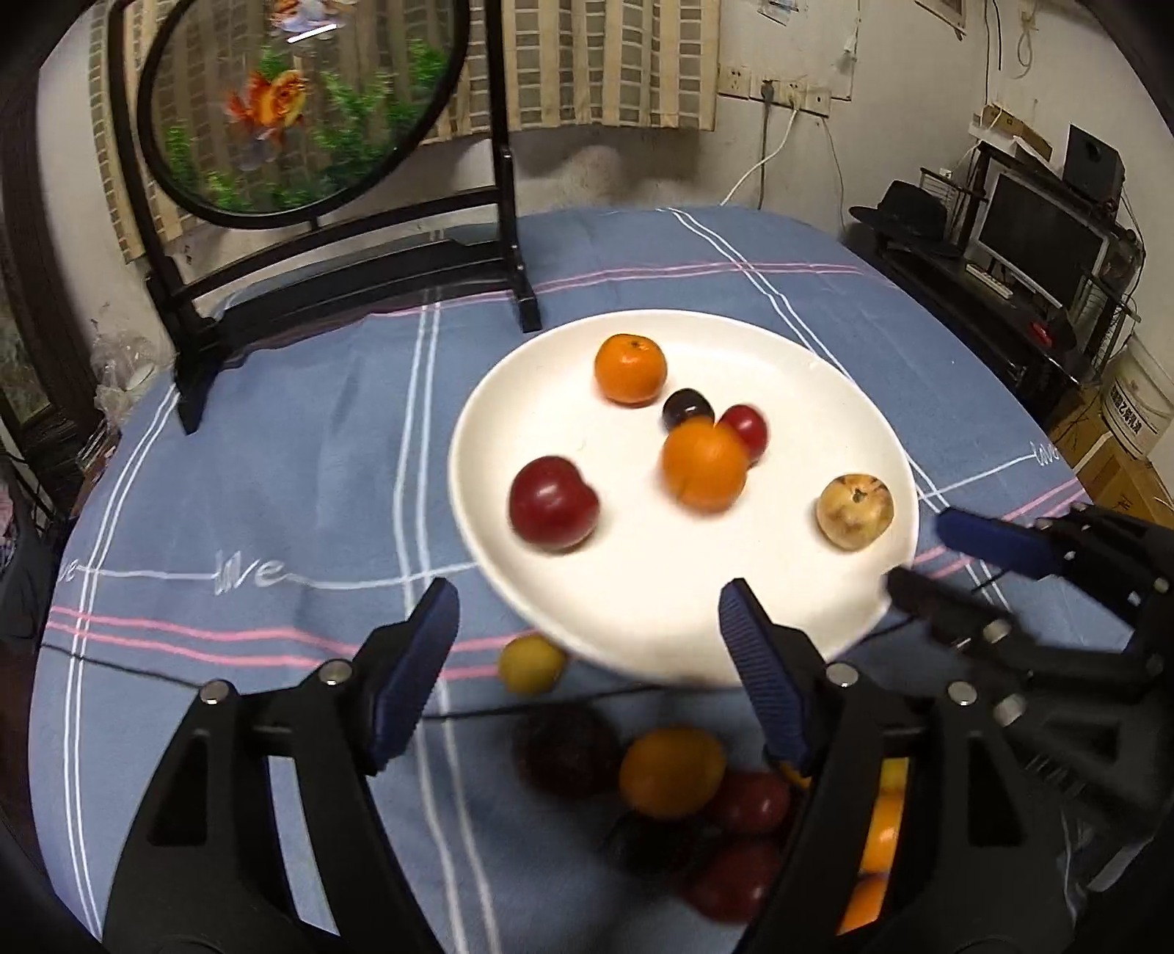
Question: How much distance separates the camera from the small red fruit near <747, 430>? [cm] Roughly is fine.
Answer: 23 centimetres.

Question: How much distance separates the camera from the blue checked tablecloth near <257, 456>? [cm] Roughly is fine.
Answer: 26 centimetres.

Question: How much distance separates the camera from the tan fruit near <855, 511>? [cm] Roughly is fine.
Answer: 19 centimetres.

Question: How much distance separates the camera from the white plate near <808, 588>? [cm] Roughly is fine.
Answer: 20 centimetres.

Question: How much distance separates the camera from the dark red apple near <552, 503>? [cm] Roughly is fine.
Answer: 19 centimetres.

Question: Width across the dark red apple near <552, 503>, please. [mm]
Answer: 38 millimetres.

